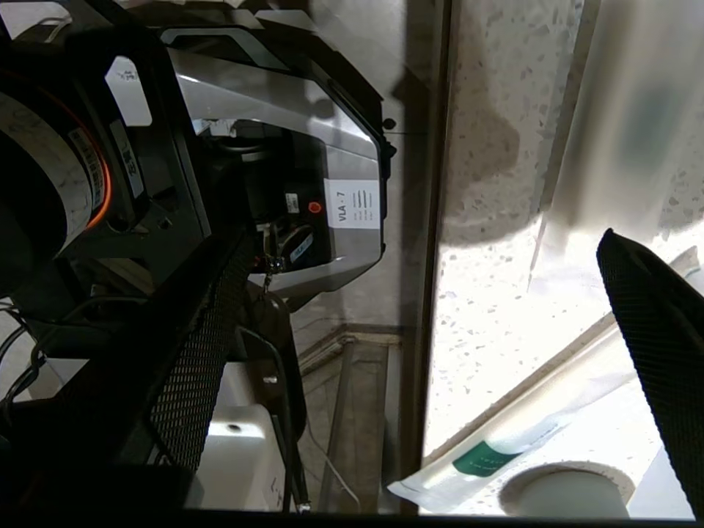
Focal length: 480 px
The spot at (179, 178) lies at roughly 26.6 cm from the camera.
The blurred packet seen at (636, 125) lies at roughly 15.0 cm from the camera.
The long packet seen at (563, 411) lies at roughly 21.9 cm from the camera.
